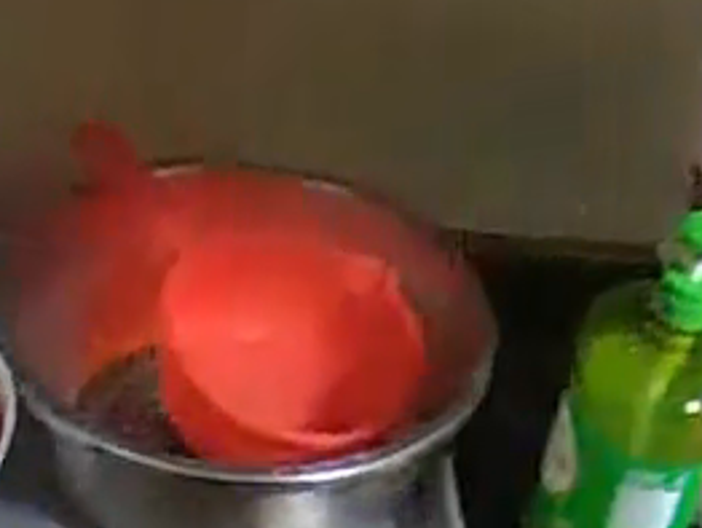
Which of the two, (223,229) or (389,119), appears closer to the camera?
(389,119)

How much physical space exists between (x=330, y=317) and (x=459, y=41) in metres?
0.368

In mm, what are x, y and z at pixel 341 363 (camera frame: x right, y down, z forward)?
(-7, 71, 1077)

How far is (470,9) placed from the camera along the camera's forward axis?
0.679m

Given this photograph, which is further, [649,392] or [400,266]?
[400,266]

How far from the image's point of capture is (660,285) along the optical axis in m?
0.883

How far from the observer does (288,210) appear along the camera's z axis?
97.1cm

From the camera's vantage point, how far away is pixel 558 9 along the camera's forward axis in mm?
720

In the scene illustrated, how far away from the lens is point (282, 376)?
107.3 cm

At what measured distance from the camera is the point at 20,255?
3.234 feet

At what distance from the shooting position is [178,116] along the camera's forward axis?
790 millimetres

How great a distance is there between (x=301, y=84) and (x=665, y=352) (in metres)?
0.289

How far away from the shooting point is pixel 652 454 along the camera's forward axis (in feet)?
2.913

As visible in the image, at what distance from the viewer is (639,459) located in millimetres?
890

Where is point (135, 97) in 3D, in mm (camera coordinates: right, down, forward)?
(-111, -86, 768)

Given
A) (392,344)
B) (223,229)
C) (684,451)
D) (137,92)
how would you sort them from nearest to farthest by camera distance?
1. (137,92)
2. (684,451)
3. (223,229)
4. (392,344)

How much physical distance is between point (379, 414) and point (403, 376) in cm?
3.7

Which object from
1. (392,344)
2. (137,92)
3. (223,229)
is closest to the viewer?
(137,92)

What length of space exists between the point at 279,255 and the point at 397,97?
10.08 inches

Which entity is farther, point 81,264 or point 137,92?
point 81,264

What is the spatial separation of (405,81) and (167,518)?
33.4 centimetres

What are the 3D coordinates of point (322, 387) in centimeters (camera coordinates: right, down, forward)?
(-2.0, 8.8, 108.4)

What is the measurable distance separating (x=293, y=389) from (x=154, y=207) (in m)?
0.195
